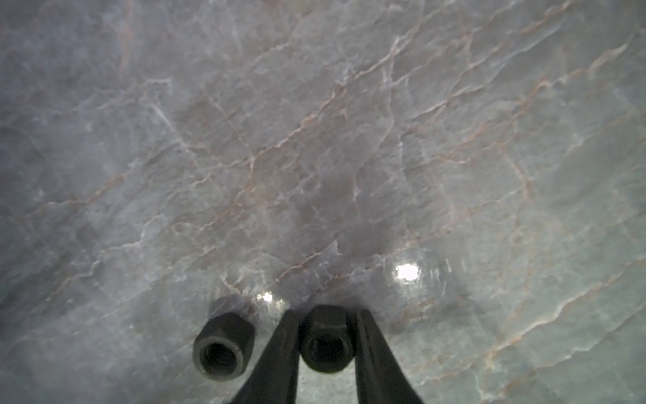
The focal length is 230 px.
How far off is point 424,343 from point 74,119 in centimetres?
15.9

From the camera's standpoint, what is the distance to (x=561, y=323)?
0.304 feet

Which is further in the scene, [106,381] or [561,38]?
[106,381]

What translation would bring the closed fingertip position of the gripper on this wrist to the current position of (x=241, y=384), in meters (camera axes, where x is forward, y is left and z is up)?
(0.008, 0.038, -0.029)

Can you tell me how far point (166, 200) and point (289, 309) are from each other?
6.3 cm

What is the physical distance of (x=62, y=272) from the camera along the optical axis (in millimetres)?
95

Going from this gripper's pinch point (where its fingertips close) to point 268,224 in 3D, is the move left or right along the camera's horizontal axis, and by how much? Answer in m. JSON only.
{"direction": "left", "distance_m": 0.022}

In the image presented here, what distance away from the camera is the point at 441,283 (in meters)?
0.09

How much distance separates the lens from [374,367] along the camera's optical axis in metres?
0.07

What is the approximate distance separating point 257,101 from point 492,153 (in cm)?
8.4

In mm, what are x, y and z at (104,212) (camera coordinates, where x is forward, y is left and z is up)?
(89, 86, -6)

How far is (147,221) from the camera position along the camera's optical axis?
89mm

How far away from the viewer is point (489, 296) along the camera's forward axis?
91 millimetres

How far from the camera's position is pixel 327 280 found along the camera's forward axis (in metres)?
0.09

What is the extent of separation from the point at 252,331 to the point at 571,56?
148mm

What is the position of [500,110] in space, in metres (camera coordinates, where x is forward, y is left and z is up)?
(0.077, -0.061, 0.028)

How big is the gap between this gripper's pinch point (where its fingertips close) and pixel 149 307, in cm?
7.5

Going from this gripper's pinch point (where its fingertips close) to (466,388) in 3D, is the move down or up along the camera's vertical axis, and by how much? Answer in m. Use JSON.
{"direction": "down", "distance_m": 0.028}

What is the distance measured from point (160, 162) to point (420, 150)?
0.10 metres

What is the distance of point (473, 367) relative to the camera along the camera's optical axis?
0.10 m

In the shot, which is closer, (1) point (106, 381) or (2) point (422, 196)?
(2) point (422, 196)

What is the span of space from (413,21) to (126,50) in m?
0.10

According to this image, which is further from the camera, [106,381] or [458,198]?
[106,381]

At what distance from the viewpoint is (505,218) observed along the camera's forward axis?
8.5 cm

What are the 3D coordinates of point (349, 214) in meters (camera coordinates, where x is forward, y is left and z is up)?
(0.086, -0.010, -0.006)
